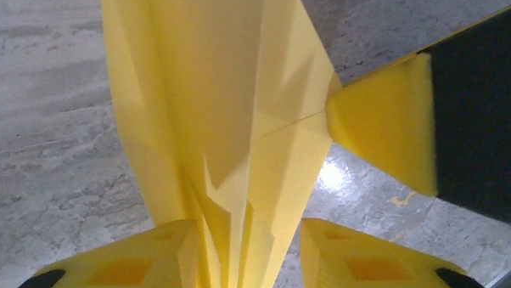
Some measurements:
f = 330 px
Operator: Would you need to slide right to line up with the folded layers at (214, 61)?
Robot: nope
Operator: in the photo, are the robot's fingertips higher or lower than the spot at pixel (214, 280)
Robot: higher
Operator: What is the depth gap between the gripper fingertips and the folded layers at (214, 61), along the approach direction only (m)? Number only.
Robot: 0.047
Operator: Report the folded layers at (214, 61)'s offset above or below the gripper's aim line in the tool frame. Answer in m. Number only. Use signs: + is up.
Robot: 0.037
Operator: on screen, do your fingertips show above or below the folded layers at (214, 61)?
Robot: below
